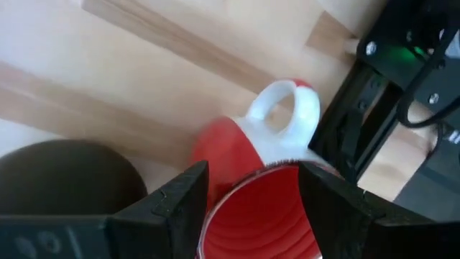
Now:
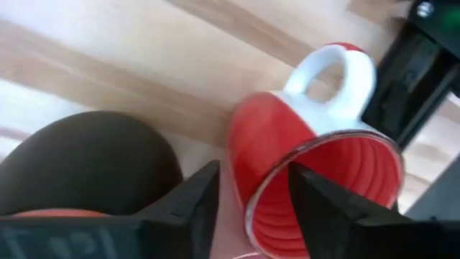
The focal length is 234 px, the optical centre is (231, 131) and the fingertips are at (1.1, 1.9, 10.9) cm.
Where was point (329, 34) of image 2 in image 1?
[290, 66]
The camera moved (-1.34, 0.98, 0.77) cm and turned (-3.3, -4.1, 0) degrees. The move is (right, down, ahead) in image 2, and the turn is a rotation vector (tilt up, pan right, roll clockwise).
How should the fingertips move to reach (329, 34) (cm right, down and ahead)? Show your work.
Match in image 1: (290, 66)
Lens distortion: small
Without the rotation = (290, 66) rotated by (3.3, 4.1, 0) degrees = (309, 50)
Shift in x = 309 − 329 = -20 px
Pixels from centre = 309 − 231 = 78 px
Depth = (focal length × move right − pixels from centre × move ahead) ÷ shift = (234 × (-1.34) − 78 × 0.77) ÷ (-20) = (-313.56 − 60.06) ÷ (-20) = -373.62 ÷ (-20) = 18.7 cm
Right of the camera = (x − centre x) × depth ÷ focal length = (329 − 231) × 18.7 ÷ 234 = 7.8 cm
Down from the camera = (y − centre y) × depth ÷ focal length = (34 − 131) × 18.7 ÷ 234 = -7.8 cm
Offset = (right, down, depth) − fingertips = (7.8, -7.8, 18.7) − (1.1, 1.9, 10.9) = (6.7, -9.7, 7.8) cm
Is that point where the fingertips would close? no
